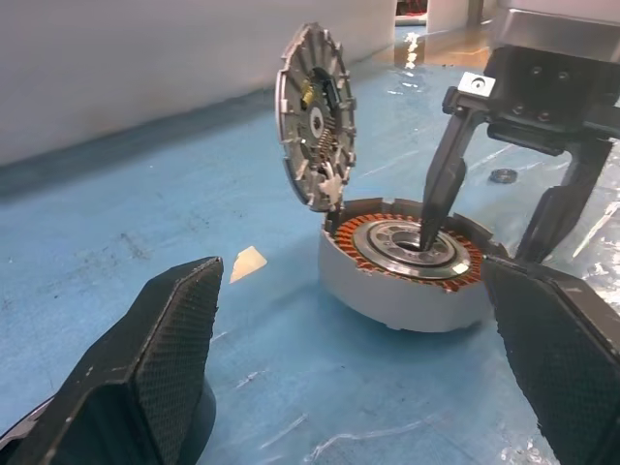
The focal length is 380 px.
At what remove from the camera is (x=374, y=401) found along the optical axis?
16.2 centimetres

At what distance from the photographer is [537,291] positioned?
7.8cm

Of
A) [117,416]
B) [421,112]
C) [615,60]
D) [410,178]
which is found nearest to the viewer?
[117,416]

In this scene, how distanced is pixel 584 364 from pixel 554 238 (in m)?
0.127

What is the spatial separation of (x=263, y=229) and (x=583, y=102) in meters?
0.210

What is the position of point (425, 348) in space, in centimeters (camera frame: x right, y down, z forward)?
(5.5, 5.4, 18.1)

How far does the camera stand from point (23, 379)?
19.8 centimetres

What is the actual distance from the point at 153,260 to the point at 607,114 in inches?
10.69

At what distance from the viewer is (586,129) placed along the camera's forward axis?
5.99 inches

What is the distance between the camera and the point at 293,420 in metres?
0.159

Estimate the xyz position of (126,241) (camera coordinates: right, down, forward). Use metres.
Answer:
(-0.147, 0.005, 0.305)

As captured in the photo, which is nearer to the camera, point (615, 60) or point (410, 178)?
point (615, 60)

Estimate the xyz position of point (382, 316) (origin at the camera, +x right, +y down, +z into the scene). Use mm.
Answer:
(34, 38, 179)

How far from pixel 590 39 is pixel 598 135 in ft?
0.131

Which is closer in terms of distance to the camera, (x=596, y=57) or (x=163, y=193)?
(x=596, y=57)

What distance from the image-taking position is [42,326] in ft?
0.755

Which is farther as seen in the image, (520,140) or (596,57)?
(520,140)

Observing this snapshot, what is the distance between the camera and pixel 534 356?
0.078m

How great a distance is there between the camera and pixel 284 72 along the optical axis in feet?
0.513

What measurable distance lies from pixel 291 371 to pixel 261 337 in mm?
29

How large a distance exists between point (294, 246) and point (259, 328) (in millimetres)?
76

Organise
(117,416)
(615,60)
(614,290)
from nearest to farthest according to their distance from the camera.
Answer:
(117,416) < (615,60) < (614,290)

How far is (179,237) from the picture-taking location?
298 mm
